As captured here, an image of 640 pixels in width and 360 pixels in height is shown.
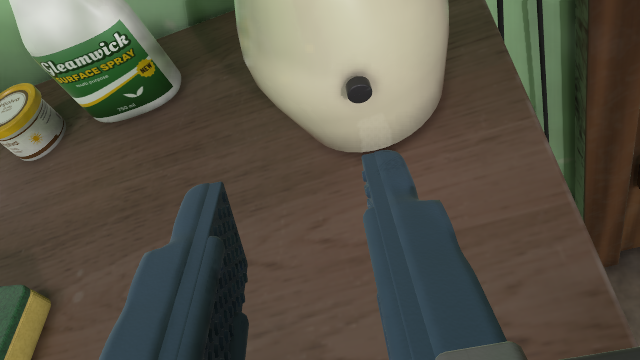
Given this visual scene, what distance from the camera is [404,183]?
0.419 feet

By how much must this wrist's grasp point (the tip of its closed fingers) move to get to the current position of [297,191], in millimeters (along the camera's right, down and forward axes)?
(-13, 0, 290)

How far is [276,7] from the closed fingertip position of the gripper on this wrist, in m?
0.21

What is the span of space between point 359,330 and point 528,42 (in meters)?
0.50

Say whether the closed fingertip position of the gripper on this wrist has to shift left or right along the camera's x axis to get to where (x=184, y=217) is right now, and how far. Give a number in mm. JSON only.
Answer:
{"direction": "left", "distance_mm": 27}

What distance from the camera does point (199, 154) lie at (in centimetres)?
50.9

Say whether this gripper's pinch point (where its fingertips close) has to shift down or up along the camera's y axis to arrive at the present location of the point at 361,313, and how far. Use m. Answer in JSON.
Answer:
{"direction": "down", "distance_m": 0.079}

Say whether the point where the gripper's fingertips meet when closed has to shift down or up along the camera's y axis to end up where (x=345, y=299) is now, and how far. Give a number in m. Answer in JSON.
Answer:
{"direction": "down", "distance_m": 0.072}

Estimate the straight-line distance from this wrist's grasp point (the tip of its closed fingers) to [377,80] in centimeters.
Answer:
21.9

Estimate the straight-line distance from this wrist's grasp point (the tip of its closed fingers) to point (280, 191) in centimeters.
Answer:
29.8

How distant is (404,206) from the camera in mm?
117

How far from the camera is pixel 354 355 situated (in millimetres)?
351

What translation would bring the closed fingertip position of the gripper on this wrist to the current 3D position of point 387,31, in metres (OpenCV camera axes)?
(0.046, -0.099, 0.187)

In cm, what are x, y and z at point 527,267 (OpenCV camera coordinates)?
(12.8, 5.4, 34.4)

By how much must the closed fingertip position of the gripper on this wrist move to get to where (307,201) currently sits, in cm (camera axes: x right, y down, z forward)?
(-0.5, 0.8, 28.1)

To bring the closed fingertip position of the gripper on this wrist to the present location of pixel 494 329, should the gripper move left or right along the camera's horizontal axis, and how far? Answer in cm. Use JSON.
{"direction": "right", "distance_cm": 3.1}

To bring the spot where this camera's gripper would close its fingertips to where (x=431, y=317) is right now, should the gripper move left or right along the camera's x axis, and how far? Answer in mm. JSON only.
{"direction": "right", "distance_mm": 22}

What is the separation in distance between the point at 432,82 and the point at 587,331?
0.19 meters

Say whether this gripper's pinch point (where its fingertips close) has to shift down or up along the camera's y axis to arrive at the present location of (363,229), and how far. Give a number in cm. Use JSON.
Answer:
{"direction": "down", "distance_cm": 2.7}

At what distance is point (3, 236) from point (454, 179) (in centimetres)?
43.1
